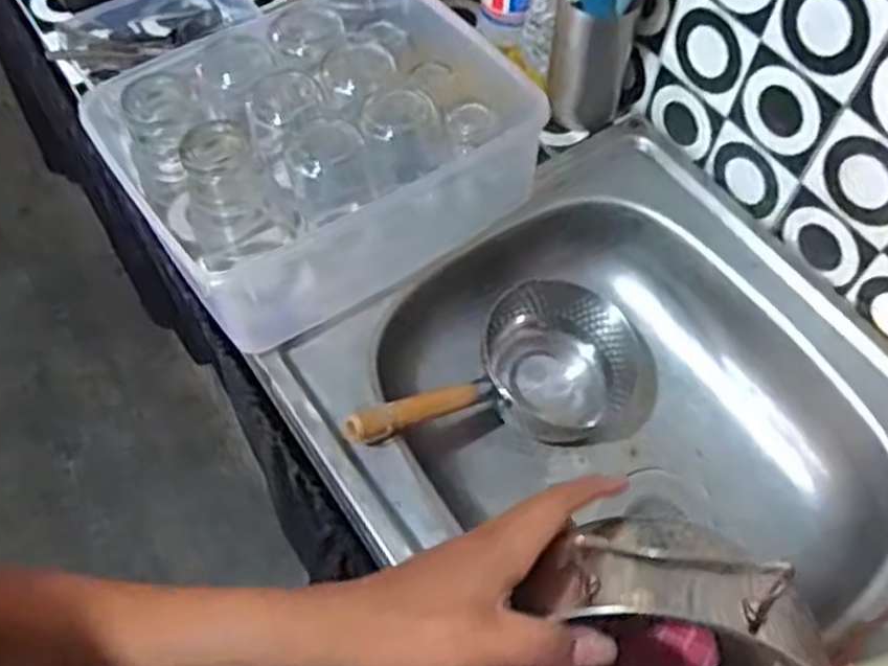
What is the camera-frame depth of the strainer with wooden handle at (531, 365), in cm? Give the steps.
Edges: (353, 412), (650, 414)
Real span parallel to the image plane ~ 29.4 cm
Span in the image = sqrt((650 - 353)**2 + (414 - 412)**2) = 297 px
Focal length ~ 810 px
Depth = focal length * real span / span in the image = 810 * 29.4 / 297 = 80.2 cm
